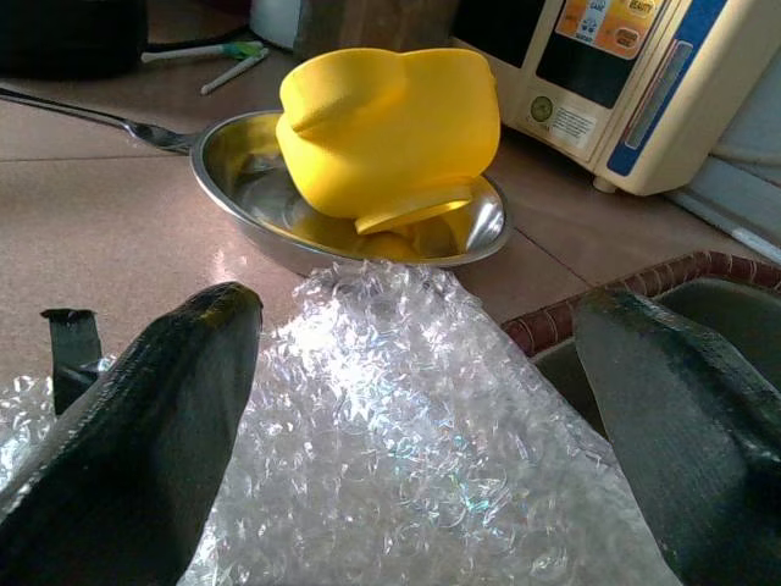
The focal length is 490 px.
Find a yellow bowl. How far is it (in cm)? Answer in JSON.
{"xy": [386, 133], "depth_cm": 20.0}
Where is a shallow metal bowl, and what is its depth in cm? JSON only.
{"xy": [239, 170], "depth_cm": 25.6}
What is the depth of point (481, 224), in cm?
25.3
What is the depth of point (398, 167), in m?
0.206
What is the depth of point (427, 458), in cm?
12.1
